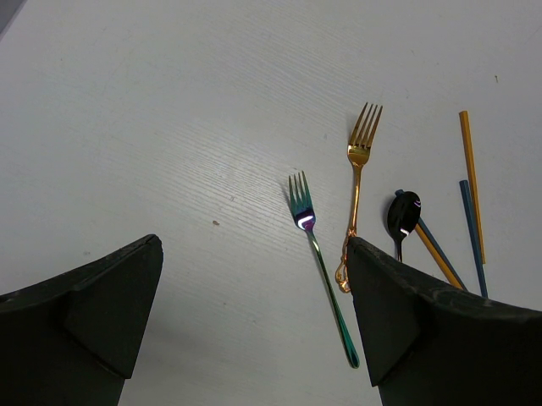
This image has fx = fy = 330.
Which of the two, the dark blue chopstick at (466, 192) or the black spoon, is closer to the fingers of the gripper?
the black spoon
